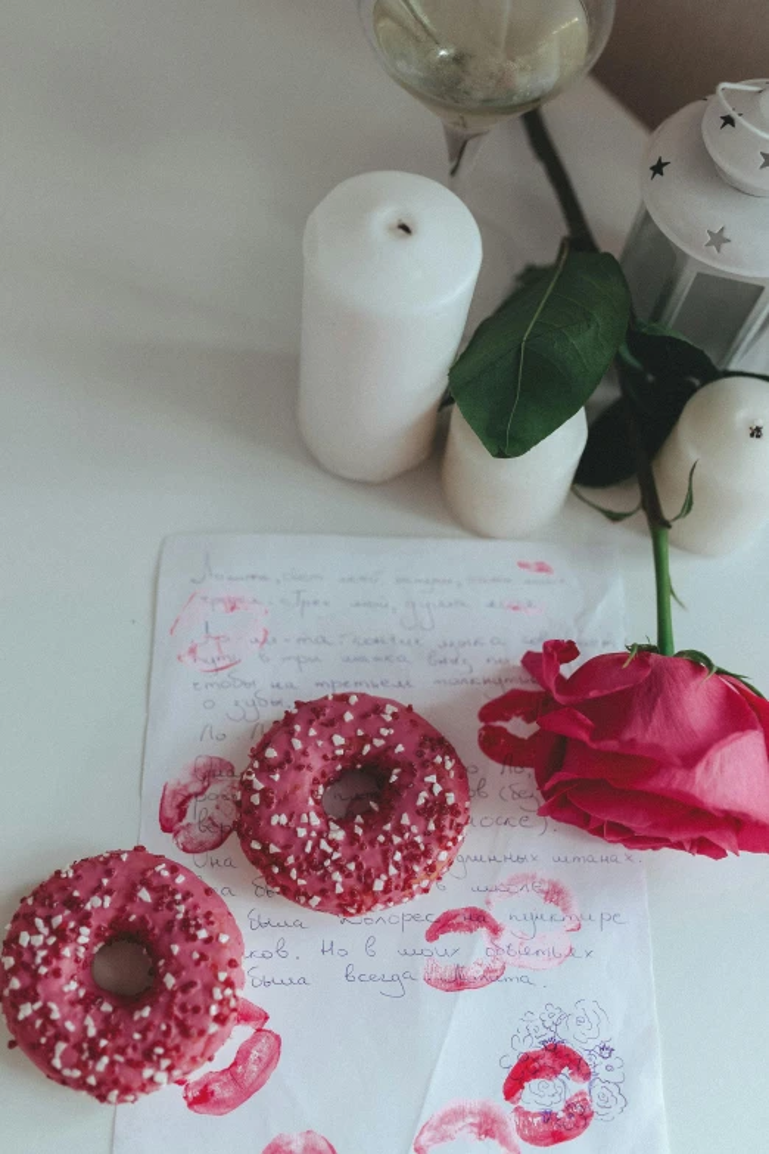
- Give me the depth of the rose stem @ x=643, y=457. (Unit: m)
= 0.698
- Give me the depth of the point at x=746, y=929. (Unit: m)
= 0.654
- Give me the depth of the donut with sprinkles @ x=358, y=837. (Unit: m)
= 0.635
- Give me the depth of the short white candle @ x=383, y=320. (Unit: m)
= 0.632
- Give me the depth of the point at x=149, y=305. (Unit: m)
= 0.755
